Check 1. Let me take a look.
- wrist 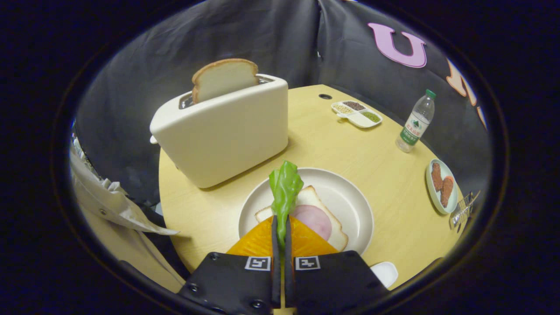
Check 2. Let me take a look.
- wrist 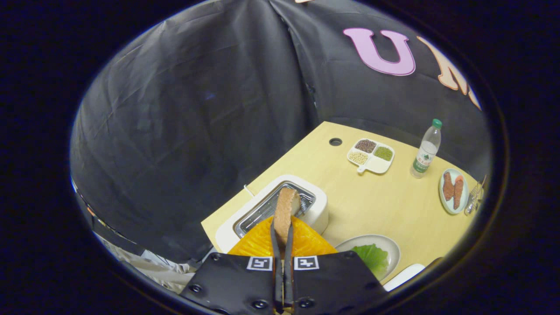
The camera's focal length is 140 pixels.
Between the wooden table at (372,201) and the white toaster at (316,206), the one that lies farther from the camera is the wooden table.
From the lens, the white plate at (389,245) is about 21 cm away.
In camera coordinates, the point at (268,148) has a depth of 81 cm.
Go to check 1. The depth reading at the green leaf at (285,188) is 14 cm.
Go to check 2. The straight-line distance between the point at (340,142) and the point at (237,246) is 58 cm.
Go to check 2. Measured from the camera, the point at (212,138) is 60 cm away.
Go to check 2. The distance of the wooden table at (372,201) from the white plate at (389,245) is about 16 cm.
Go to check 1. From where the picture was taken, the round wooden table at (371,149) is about 32 cm away.
